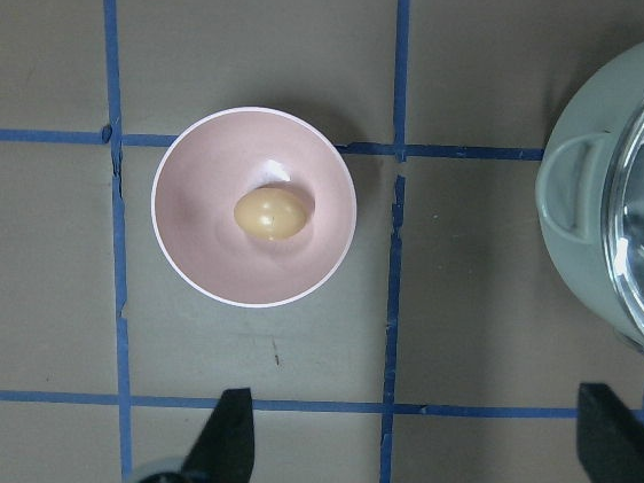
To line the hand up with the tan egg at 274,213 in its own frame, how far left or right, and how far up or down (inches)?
Left 3.5 in, up 1.0 in
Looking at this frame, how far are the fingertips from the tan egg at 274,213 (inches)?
10.8 in
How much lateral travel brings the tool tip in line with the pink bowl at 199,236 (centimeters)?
Left 15.2 cm
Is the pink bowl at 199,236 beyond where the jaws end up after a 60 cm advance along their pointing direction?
No
